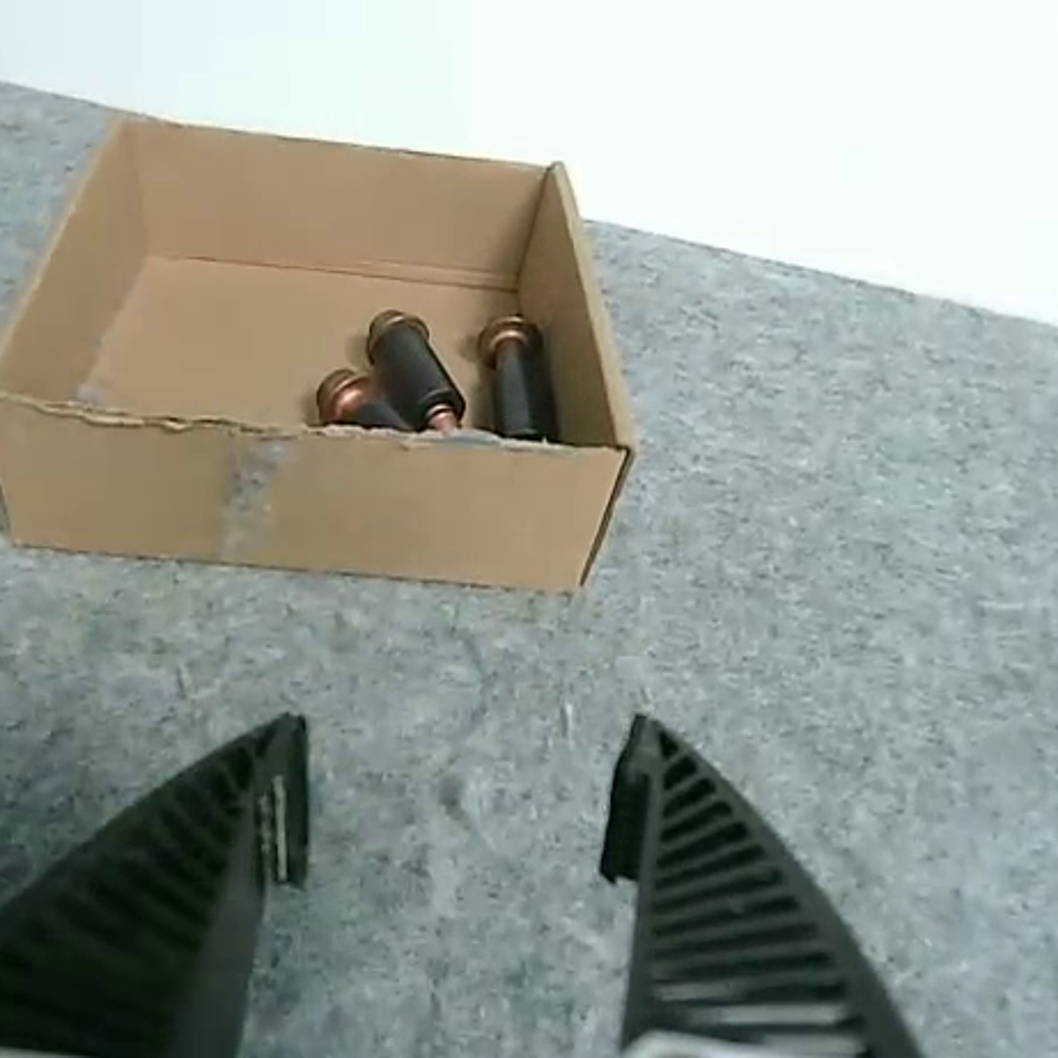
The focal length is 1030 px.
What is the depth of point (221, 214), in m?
0.355
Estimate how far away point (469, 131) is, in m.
0.426
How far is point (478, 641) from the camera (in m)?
0.259
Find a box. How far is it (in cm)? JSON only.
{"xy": [297, 492], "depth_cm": 24.5}
